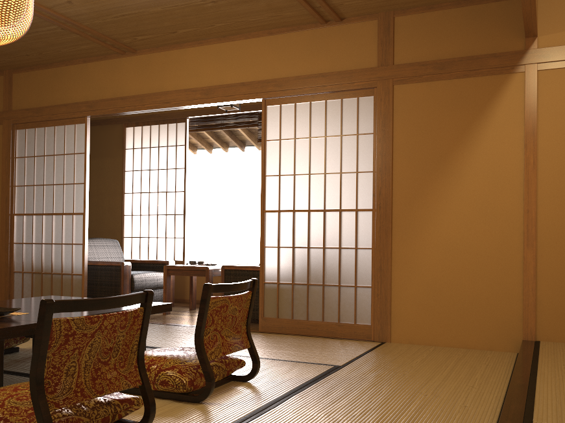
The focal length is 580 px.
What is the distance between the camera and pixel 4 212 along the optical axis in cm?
603

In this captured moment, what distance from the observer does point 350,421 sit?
7.63ft

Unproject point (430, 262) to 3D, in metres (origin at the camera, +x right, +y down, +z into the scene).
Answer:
(1.08, 0.37, 4.16)

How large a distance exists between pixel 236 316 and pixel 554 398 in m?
1.48

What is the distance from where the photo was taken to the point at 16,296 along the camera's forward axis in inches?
347

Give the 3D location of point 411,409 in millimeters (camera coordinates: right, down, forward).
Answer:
(573, 881, 2503)

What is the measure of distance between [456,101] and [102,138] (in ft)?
16.8

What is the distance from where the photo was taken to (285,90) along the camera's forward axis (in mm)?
4734

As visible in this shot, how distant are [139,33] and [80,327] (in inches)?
144

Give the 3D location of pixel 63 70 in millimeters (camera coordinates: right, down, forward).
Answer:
(-2157, -1389, 5793)

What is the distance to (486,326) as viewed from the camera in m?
3.97

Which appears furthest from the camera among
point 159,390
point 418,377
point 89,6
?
point 89,6

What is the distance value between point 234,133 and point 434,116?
4.64 metres

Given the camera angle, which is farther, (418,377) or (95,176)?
(95,176)

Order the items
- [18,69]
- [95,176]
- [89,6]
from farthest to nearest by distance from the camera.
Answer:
[95,176]
[18,69]
[89,6]

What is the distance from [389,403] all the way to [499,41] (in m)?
2.74

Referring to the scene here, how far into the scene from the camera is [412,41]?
170 inches

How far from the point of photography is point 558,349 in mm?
3499

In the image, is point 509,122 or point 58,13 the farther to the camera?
point 58,13

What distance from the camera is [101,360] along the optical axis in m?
2.00

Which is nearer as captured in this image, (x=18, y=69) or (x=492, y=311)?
(x=492, y=311)

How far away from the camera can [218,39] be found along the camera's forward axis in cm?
504

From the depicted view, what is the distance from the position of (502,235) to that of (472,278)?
0.37m
